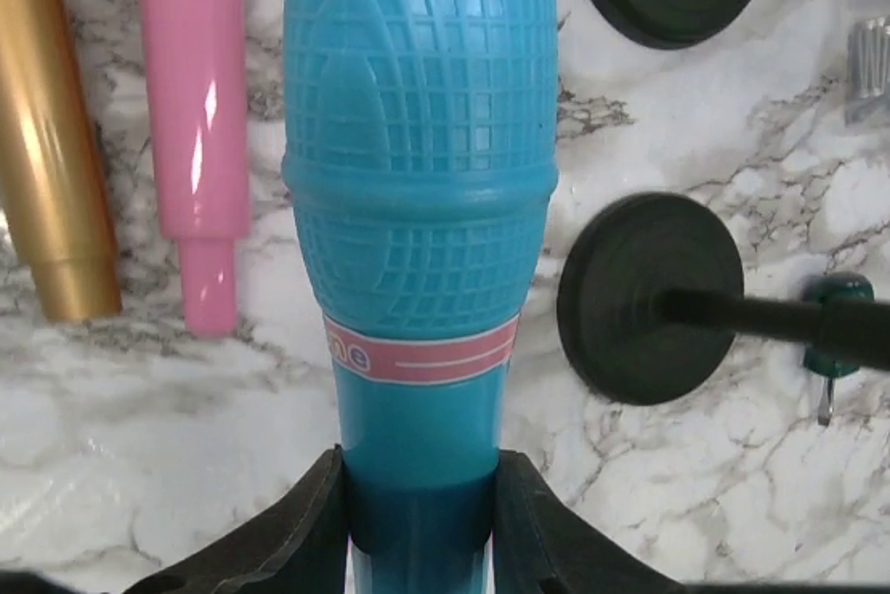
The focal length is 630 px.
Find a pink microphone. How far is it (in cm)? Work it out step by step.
Location: (194, 34)
Opposite edges: (154, 166), (247, 163)
Apparent size = sqrt((247 - 154)^2 + (166 - 163)^2) = 93 px
True size: about 3.1 cm
Distance from the camera = focal length * true size / apparent size = 630 * 3.1 / 93 = 21.0 cm
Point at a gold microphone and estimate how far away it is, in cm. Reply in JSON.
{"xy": [13, 39], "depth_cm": 18.7}
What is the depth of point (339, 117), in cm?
8.5
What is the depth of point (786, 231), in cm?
35.8
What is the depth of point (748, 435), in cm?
38.1
